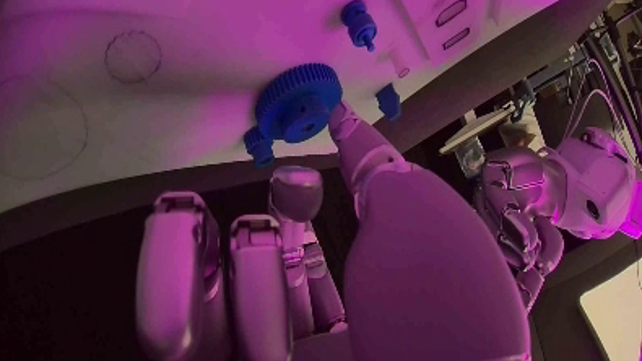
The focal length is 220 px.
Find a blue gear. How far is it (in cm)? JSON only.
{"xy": [294, 106], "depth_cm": 12.7}
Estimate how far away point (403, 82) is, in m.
0.199
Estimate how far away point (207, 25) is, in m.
0.063
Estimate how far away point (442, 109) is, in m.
0.386
